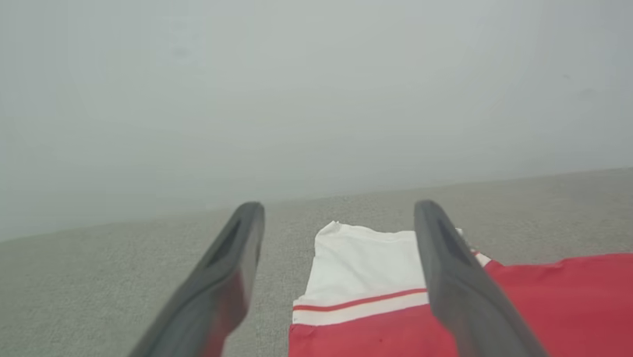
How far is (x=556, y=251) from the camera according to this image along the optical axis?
1.079 feet

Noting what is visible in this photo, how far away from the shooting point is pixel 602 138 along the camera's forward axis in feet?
2.157

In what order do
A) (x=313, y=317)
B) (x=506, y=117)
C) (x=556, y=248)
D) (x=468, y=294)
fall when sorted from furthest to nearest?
(x=506, y=117), (x=556, y=248), (x=313, y=317), (x=468, y=294)

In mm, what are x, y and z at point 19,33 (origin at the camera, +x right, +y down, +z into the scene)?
(-368, -180, 502)

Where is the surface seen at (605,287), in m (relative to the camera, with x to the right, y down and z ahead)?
(0.229, 0.086, 0.277)

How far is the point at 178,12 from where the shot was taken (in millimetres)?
510

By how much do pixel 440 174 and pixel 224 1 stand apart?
1.390 ft

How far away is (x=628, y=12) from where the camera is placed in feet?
1.853

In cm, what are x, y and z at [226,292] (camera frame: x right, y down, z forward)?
(-1.8, 2.3, 7.9)

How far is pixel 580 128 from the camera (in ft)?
2.111

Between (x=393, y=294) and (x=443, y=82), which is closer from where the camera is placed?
(x=393, y=294)

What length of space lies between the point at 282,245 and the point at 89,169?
0.370 m

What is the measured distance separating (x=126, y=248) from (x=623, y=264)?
46.3 cm

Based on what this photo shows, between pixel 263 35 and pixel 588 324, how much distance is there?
0.487 metres

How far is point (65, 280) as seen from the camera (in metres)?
0.360

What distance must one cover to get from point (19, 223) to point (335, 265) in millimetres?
538

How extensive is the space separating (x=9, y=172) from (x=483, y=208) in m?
0.643

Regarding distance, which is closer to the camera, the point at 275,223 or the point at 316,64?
the point at 275,223

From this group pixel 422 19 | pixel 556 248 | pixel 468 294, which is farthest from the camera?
pixel 422 19

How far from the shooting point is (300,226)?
0.410m

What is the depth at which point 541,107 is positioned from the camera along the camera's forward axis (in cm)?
61.8

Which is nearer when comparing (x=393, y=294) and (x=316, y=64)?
(x=393, y=294)

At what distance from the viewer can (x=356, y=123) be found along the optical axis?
1.955 ft
